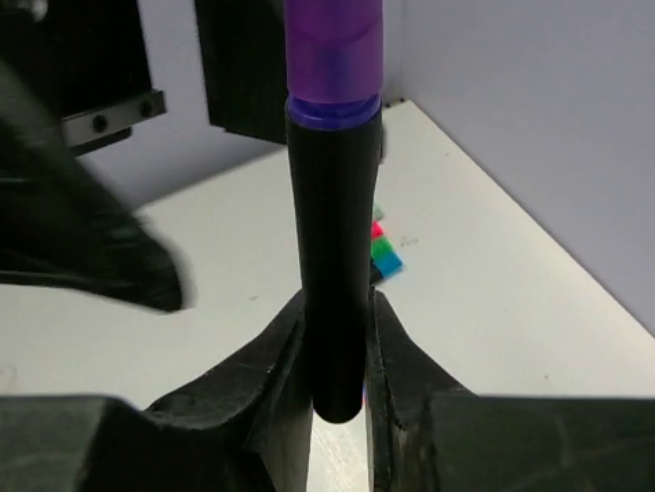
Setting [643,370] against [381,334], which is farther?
[643,370]

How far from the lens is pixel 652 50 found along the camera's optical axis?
0.48 meters

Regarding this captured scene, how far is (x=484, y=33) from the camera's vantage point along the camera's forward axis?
68.0 cm

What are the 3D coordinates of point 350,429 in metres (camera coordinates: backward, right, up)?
(-0.590, 0.026, -0.199)

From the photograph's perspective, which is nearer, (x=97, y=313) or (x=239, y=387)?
(x=239, y=387)

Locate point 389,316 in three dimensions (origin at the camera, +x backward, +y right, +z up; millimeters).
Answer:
(-120, 14, -16)

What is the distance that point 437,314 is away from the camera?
66.6 centimetres

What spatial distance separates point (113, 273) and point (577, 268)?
68.7 centimetres

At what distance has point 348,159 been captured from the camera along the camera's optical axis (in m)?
0.09

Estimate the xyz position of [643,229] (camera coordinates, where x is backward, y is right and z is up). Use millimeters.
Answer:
(-581, 352, 18)

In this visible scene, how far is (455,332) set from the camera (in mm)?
650

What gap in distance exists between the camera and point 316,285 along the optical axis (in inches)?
4.31

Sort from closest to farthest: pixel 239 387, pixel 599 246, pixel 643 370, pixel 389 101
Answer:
1. pixel 239 387
2. pixel 643 370
3. pixel 599 246
4. pixel 389 101

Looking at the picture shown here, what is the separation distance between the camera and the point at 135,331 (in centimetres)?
67.8

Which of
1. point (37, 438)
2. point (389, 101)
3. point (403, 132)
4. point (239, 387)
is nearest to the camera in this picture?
point (37, 438)

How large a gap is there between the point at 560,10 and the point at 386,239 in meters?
0.34

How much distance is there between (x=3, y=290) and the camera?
0.73m

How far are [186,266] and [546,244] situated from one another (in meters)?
0.48

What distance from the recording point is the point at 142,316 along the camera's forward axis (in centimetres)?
69.0

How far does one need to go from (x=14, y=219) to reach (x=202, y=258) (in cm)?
62.3

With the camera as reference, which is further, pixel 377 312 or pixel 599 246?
pixel 599 246

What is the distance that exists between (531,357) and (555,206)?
0.21 meters

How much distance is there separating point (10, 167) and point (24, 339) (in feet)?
2.15
